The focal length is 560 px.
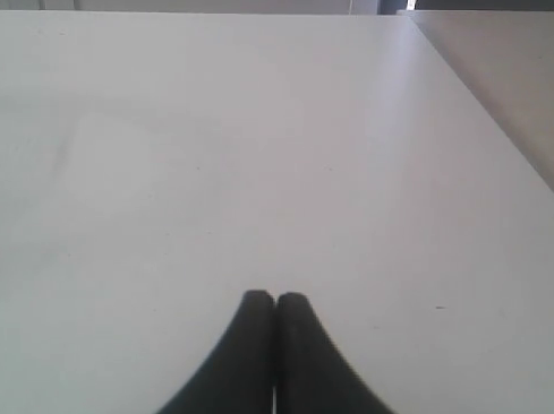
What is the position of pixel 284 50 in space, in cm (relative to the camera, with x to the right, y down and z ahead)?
(0.9, -17.4, 61.2)

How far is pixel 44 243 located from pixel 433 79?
15.70 inches

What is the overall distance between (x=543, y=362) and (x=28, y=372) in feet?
0.875

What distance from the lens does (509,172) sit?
43.9 cm

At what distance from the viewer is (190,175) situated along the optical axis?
425mm

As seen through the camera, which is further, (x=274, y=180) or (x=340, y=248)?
(x=274, y=180)

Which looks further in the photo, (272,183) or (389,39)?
(389,39)

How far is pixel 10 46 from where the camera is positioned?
595mm

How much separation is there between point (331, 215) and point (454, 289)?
0.315 ft

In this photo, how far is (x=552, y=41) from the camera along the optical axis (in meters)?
0.676

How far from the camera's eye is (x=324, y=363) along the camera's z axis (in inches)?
3.31

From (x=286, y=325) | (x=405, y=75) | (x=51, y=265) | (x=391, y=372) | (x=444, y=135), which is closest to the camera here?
(x=286, y=325)

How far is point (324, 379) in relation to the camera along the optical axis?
79 millimetres

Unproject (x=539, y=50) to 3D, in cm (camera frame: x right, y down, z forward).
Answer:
(30.8, -18.4, 65.3)

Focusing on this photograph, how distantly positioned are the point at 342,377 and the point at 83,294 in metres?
0.280

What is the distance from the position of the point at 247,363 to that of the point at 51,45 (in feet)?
1.980

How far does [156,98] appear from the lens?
1.695ft

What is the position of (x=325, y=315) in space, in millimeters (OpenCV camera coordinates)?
(28, 62, 323)

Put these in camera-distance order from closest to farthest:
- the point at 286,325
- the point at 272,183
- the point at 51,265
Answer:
the point at 286,325
the point at 51,265
the point at 272,183

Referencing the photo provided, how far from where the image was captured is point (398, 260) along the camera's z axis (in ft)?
1.177

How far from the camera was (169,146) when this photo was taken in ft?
1.495

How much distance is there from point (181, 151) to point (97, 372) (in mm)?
208

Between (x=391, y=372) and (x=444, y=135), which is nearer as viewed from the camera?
(x=391, y=372)
